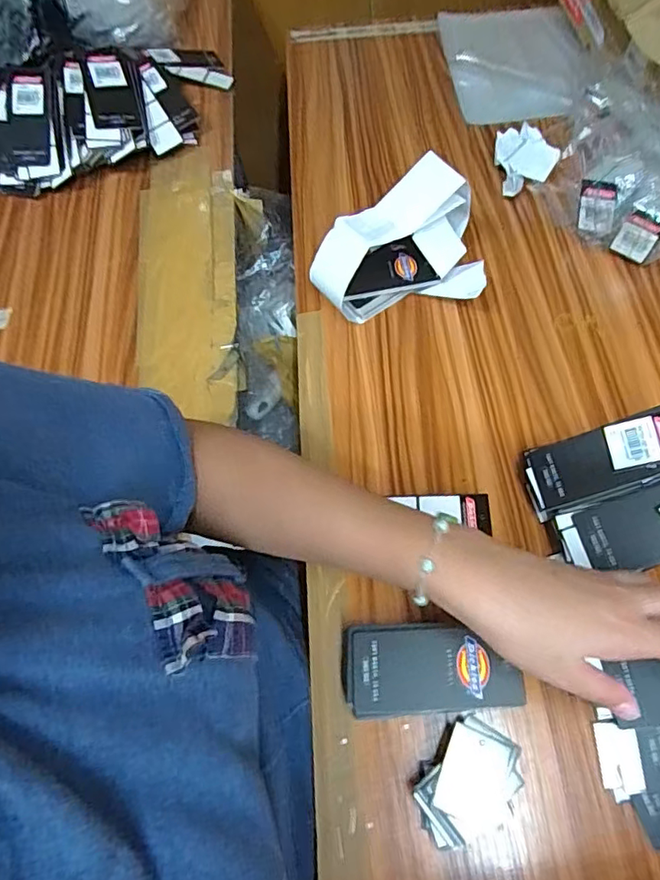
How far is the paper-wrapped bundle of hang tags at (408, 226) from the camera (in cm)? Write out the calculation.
Endpoints: (313, 256), (468, 222)
True size ≈ 15.0 cm
Apparent size = √((468 − 313)² + (256 − 222)²) = 159 px
Focal length ≈ 550 px
Depth = focal length × true size / apparent size = 550 × 15.0 / 159 = 51.9 cm
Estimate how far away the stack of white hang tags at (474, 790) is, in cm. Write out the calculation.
Endpoints: (505, 735), (436, 847)
True size ≈ 8.4 cm
Apparent size = √((505 − 436)² + (847 − 735)²) = 132 px
Depth = focal length × true size / apparent size = 550 × 8.4 / 132 = 35.0 cm
